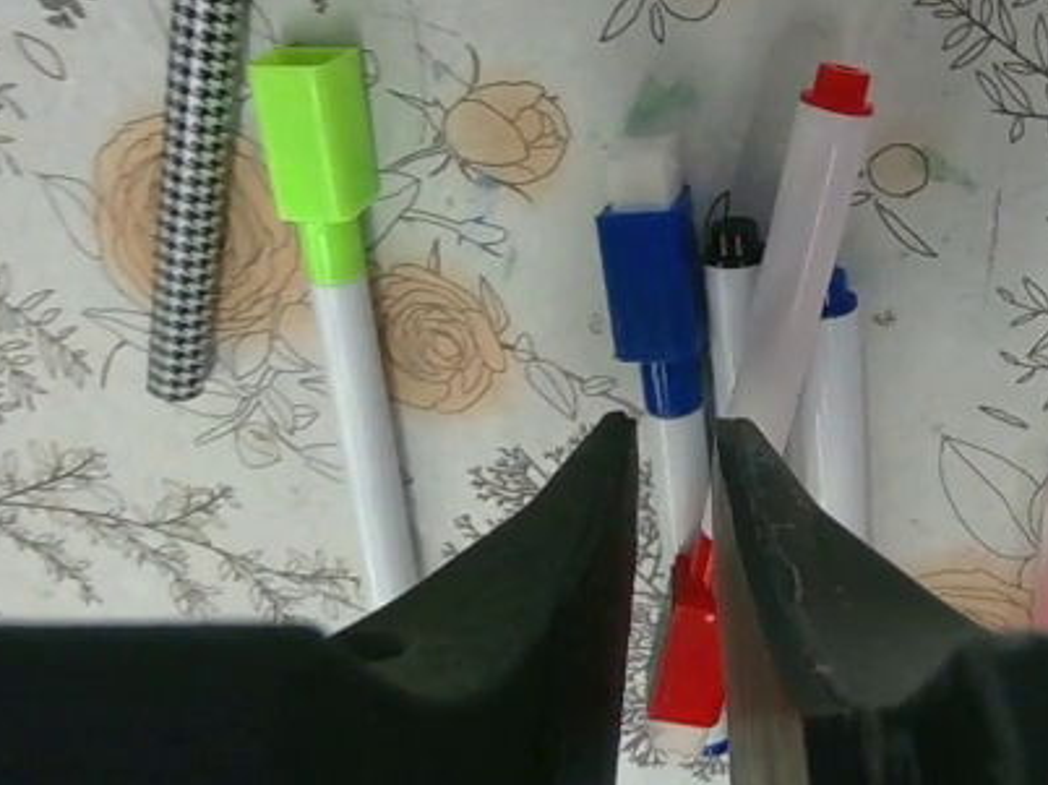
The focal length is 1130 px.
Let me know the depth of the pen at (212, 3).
0.159 meters.
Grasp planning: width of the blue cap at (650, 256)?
0.013 meters.
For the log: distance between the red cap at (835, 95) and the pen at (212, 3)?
0.089 meters.
